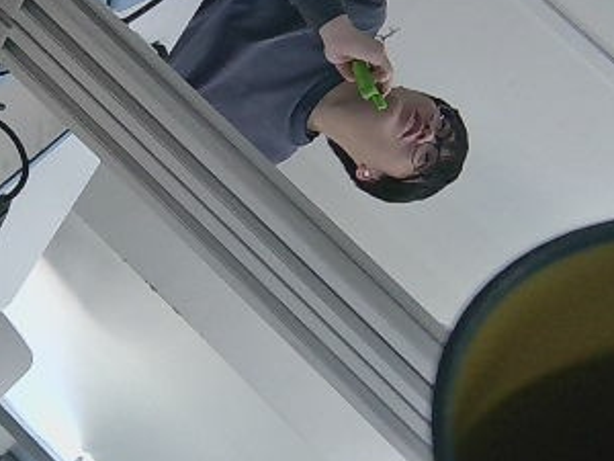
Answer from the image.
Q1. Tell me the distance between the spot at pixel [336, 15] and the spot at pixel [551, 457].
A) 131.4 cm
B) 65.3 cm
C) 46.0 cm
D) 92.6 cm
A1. A

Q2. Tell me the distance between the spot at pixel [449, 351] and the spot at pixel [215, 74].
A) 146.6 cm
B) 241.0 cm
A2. A

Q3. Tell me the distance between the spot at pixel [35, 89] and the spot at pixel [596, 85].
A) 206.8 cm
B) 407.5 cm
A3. A

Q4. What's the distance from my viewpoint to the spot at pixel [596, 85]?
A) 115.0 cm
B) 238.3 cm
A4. B

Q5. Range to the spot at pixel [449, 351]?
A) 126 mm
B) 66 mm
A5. A

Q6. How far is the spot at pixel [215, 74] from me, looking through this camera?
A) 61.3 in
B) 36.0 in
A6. A

